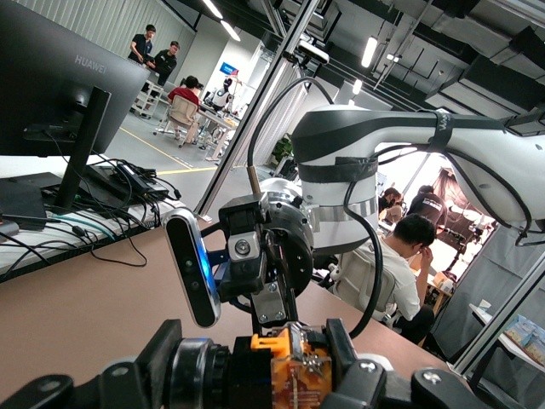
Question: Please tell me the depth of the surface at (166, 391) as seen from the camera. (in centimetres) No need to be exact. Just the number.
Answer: 13

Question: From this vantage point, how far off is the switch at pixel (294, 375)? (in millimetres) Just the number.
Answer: 127

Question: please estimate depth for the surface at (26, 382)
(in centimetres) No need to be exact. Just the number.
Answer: 45

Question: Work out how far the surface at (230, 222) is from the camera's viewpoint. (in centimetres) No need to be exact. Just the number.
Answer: 31

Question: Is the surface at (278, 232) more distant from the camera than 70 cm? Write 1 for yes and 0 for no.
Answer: 0

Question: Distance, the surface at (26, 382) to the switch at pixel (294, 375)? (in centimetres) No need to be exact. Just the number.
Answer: 50

